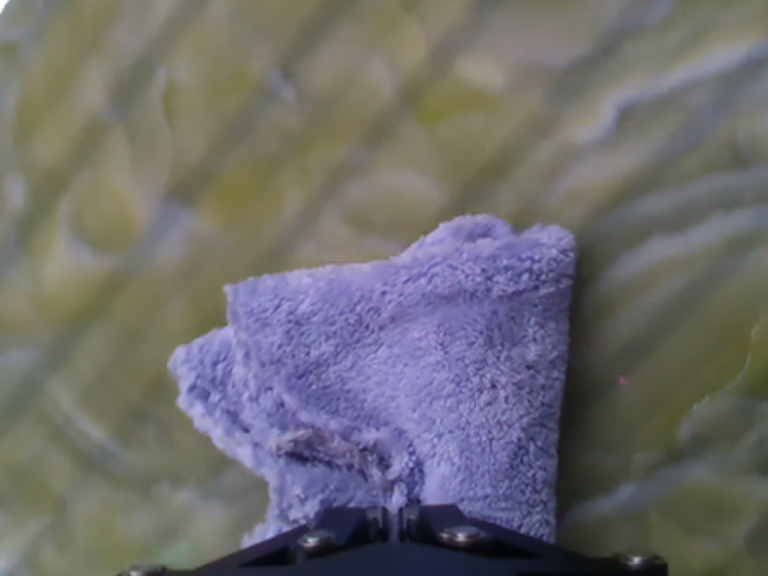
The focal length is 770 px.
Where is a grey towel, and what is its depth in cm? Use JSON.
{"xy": [371, 386], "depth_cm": 22.9}
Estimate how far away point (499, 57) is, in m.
0.27
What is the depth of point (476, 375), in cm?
22.7
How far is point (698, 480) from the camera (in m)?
0.28
